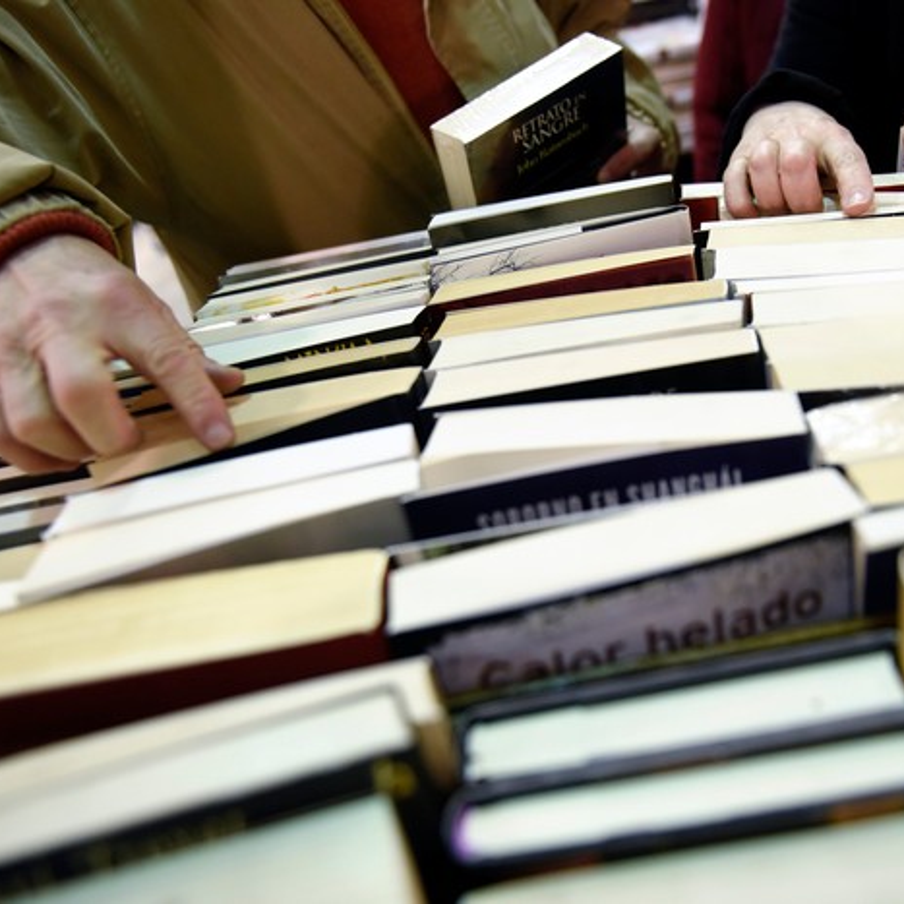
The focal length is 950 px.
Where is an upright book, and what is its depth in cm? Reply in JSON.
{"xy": [537, 126], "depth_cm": 56.5}
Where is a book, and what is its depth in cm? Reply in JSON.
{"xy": [180, 734], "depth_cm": 24.3}
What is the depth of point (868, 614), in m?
0.275
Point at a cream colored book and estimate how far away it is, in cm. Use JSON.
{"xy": [155, 651], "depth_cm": 26.5}
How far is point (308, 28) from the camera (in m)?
0.645
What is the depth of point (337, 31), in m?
0.653
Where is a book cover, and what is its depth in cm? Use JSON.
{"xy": [632, 583], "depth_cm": 26.4}
